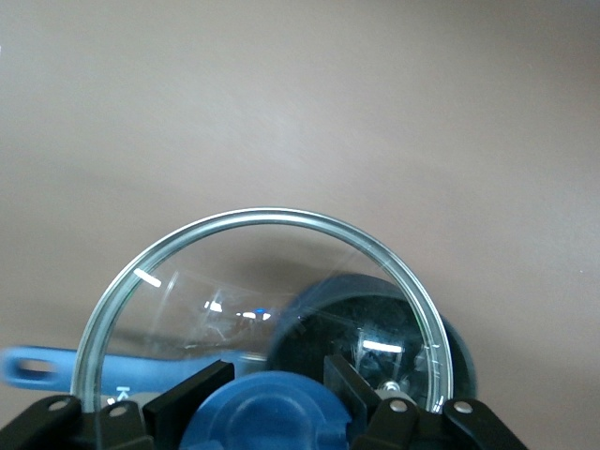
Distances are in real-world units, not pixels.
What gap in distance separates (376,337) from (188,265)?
0.656 ft

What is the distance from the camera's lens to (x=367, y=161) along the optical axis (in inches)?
13.27

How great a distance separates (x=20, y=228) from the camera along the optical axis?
33.5cm

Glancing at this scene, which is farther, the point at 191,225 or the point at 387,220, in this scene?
the point at 387,220

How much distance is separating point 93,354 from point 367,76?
0.30 m

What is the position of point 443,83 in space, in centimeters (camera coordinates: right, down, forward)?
(12.9, -13.3, 33.1)

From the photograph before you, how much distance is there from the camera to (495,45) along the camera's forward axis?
32.9cm

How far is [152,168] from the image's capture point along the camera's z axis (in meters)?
0.33

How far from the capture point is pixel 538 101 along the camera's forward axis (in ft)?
1.10

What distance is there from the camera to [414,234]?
34.5cm

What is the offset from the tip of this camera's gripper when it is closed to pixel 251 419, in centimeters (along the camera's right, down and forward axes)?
(-0.6, -0.2, -4.9)

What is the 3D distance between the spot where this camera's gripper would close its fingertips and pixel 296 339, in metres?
0.05

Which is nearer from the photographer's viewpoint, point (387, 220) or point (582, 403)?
point (387, 220)

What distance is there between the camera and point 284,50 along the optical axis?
32.5 cm

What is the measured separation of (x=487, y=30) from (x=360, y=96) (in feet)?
0.43

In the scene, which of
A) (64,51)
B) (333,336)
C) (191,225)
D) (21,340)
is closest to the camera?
(191,225)

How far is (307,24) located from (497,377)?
0.38 m

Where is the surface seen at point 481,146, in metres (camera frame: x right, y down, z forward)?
(0.167, -0.077, 0.338)

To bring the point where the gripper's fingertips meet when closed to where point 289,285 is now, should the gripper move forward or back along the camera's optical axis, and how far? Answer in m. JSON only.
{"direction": "forward", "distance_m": 0.169}

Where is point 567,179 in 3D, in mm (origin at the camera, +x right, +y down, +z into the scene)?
(252, -47, 343)

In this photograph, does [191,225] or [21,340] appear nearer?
[191,225]

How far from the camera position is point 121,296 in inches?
6.21

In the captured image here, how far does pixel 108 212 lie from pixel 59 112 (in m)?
0.10

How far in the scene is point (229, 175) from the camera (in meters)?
0.34

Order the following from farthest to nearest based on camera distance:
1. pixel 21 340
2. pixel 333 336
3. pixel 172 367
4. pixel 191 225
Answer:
pixel 21 340 → pixel 172 367 → pixel 333 336 → pixel 191 225

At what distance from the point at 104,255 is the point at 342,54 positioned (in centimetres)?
28.8

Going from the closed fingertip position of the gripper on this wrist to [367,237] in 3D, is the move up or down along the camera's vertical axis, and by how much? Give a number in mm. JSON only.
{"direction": "up", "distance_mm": 58}
